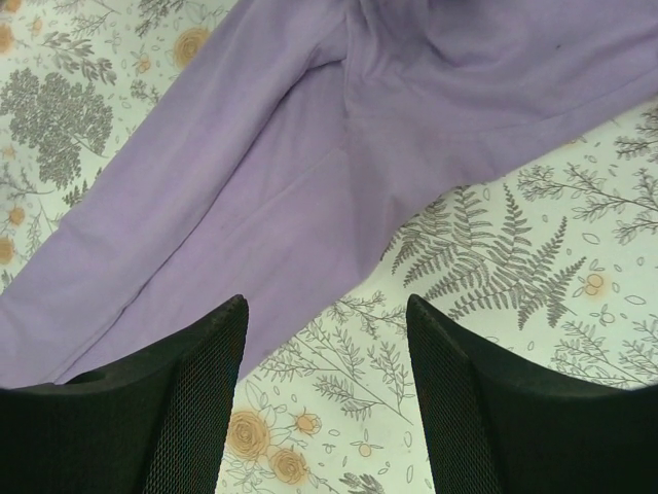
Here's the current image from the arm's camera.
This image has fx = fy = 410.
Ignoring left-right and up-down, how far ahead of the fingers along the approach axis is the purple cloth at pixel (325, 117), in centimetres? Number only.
19.5

